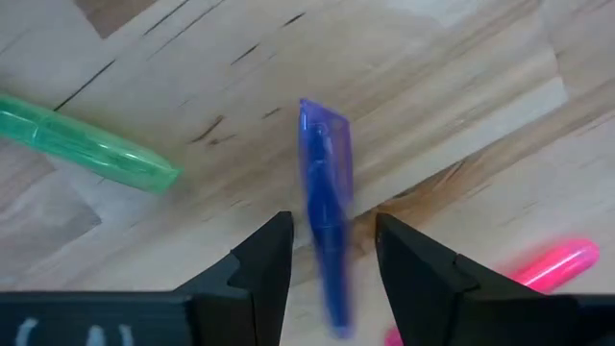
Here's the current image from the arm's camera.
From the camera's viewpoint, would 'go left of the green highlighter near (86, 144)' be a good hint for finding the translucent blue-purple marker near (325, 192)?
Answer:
No.
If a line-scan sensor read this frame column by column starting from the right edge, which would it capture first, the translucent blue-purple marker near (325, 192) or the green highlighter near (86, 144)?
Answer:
The translucent blue-purple marker.
